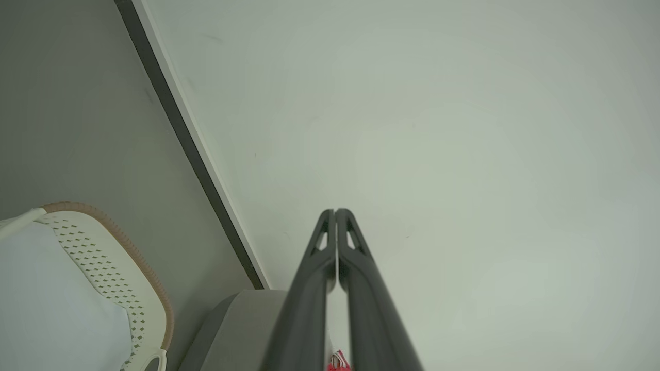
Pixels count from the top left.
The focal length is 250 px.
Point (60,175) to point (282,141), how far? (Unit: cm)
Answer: About 43.5 cm.
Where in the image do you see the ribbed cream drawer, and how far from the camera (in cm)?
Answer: I can't find the ribbed cream drawer in this picture.
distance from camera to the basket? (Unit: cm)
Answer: I'd estimate 38.6 cm.
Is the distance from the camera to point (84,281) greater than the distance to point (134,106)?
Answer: No.
